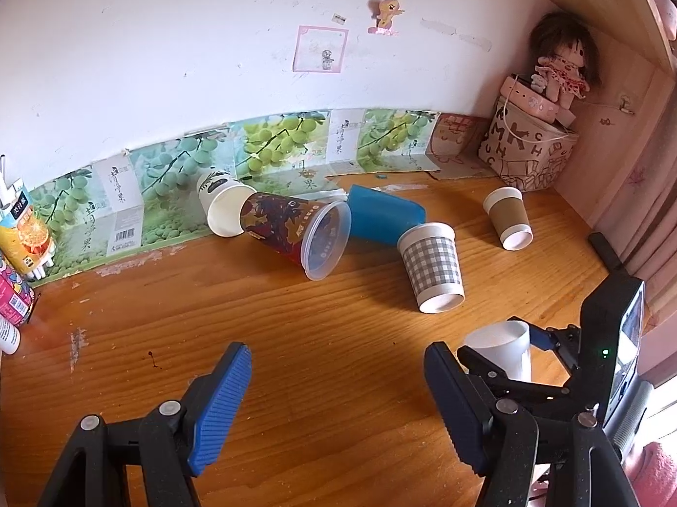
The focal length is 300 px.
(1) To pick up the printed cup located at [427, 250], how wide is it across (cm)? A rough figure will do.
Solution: Around 6 centimeters
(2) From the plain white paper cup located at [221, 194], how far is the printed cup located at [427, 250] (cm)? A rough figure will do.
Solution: Around 24 centimeters
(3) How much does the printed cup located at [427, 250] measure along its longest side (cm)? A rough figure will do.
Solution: Around 10 centimeters
